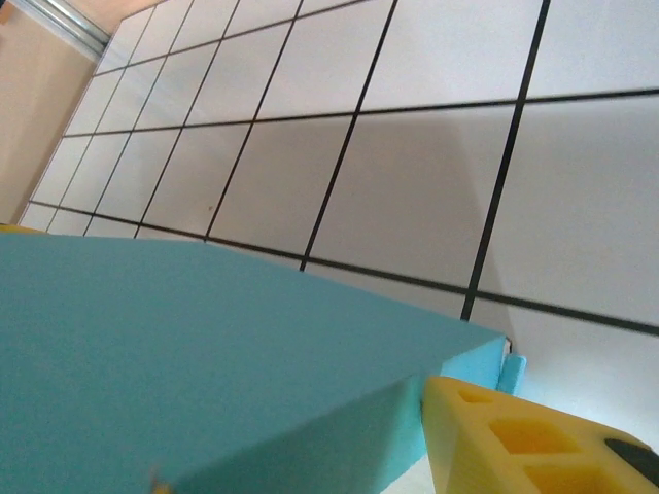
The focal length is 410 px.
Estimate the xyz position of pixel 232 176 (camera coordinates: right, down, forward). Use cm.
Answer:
(-7.5, -5.8, 31.2)

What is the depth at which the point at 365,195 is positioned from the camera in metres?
0.234

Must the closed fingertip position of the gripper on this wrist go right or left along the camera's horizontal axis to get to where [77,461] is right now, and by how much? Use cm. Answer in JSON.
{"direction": "left", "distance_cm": 3.5}

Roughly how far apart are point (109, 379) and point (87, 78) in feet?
2.501

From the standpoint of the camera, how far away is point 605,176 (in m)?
0.168

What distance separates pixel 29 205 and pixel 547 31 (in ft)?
2.039

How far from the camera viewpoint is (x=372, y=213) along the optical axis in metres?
0.227

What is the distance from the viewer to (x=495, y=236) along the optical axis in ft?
0.606

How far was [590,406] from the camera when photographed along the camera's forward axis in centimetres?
14.5

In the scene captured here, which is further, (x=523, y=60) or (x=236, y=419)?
(x=523, y=60)

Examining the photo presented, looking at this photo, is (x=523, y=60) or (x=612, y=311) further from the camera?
(x=523, y=60)

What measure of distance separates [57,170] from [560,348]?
60.4cm

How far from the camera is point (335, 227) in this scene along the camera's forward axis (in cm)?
23.8

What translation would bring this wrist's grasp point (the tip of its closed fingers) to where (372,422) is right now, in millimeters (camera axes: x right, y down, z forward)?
(7, 0, -10)

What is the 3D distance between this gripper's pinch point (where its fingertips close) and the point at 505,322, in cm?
10.5

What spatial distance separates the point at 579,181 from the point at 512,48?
8.8cm

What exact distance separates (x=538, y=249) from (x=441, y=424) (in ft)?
0.394

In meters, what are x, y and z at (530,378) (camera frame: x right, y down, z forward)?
(0.079, 0.050, 0.158)

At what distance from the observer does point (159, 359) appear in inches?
3.33

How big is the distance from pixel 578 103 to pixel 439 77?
0.078 metres

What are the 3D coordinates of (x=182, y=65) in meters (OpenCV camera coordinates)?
(-0.156, -0.198, 0.430)

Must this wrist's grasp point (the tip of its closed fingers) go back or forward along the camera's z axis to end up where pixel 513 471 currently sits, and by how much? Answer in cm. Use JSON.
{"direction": "back", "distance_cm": 3.8}

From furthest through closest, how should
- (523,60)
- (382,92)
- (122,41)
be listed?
(122,41)
(382,92)
(523,60)

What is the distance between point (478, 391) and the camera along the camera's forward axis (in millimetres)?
81

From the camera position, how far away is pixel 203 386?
75 mm

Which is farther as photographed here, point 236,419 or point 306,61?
point 306,61

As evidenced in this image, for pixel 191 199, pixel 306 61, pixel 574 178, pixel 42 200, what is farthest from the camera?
pixel 42 200
